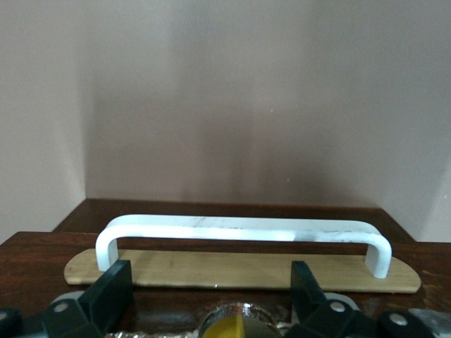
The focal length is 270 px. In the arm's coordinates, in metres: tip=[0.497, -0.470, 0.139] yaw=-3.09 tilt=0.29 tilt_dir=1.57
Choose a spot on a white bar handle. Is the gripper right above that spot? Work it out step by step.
White bar handle: at (239, 228)
Spot straight below the gripper: (210, 275)
Error right in the picture ≈ 0.018 m
Error up in the picture ≈ 0.038 m
Picture right, in the arm's axes = (cos(yaw), sin(yaw)) = (cos(-3.09), sin(-3.09)) = (-0.999, -0.052)
Picture up, in the arm's axes = (-sin(yaw), cos(yaw)) = (0.052, -0.999)
Move = error right × picture right + error up × picture up = 0.018 × (-0.999, -0.052) + 0.038 × (0.052, -0.999) = (-0.016, -0.039) m
Target = tip + move = (0.497, -0.470) + (-0.016, -0.039) = (0.481, -0.509) m
Distance to move = √((-0.016)² + (-0.039)²) = 0.042 m
Lined up (within 0.02 m)? 0.042 ≥ 0.02, so no
